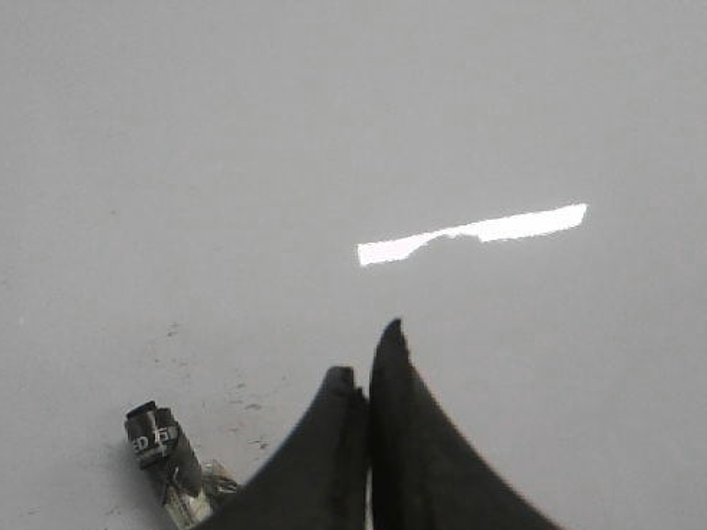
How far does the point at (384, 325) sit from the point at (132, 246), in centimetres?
11.9 centimetres
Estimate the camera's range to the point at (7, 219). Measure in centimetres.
31.6 centimetres
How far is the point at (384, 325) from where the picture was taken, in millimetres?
325 millimetres
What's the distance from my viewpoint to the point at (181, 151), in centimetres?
32.3 centimetres
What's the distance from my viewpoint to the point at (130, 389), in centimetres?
31.6 centimetres
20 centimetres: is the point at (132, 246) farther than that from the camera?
yes
